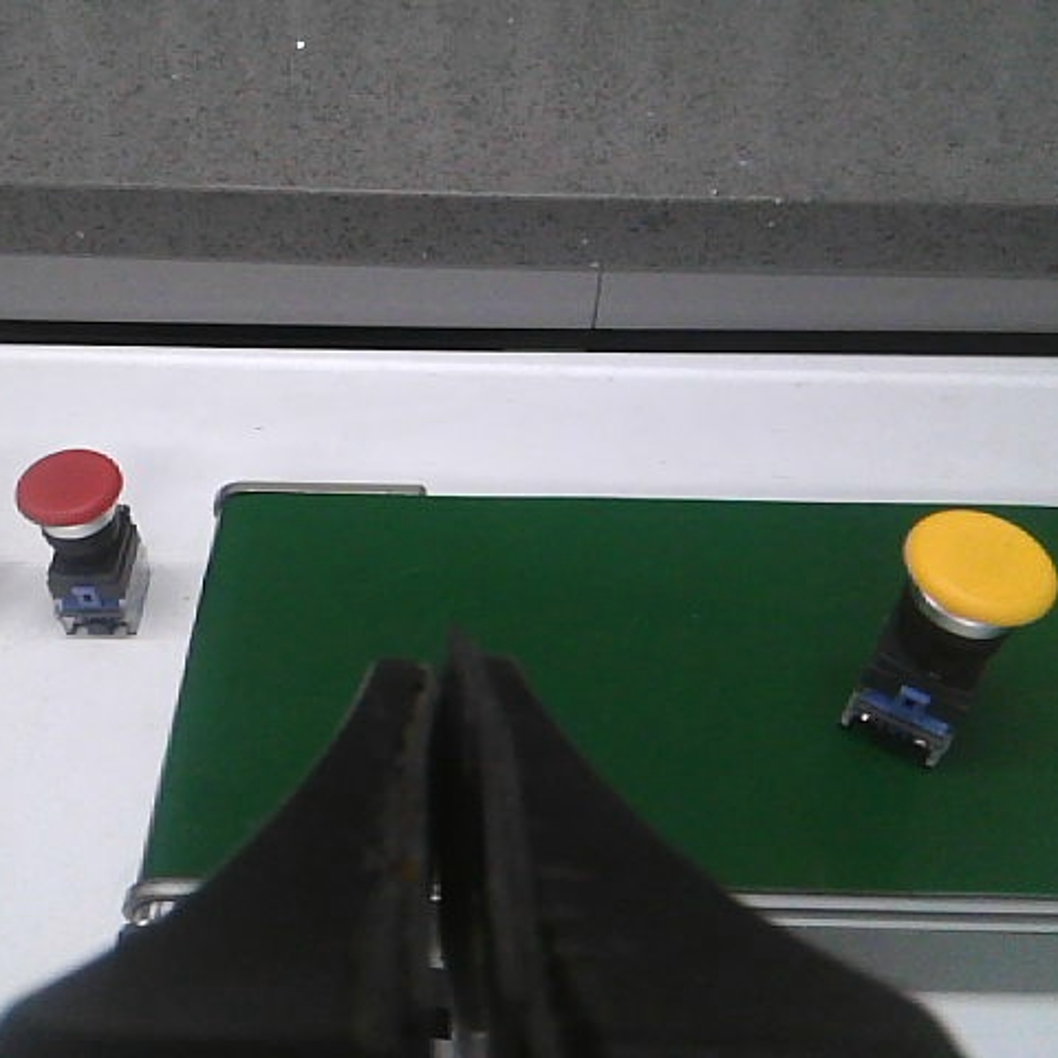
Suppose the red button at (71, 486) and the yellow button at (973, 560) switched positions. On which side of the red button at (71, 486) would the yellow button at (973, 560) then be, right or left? Left.
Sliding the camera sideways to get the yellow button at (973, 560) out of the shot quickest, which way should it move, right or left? Left.
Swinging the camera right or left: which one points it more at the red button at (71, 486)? Left.
